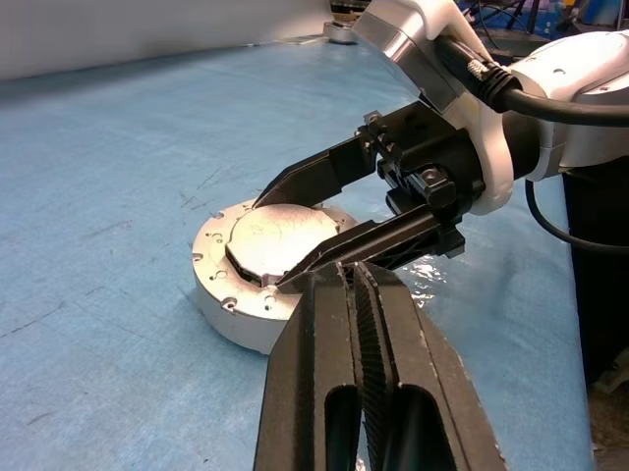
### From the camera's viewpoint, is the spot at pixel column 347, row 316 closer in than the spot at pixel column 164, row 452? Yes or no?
yes

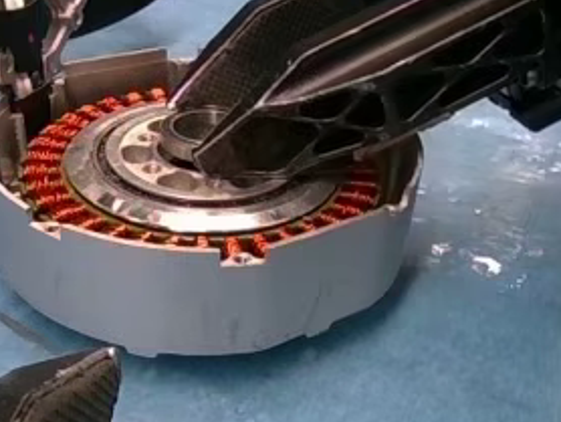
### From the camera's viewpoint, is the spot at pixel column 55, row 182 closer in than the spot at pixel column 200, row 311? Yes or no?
no

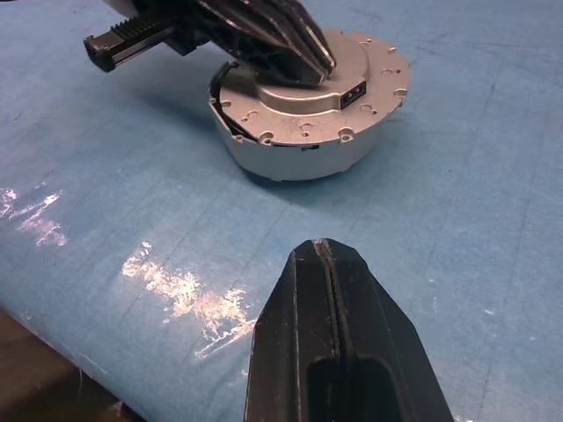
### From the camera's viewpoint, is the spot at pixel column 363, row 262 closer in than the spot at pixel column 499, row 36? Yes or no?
yes

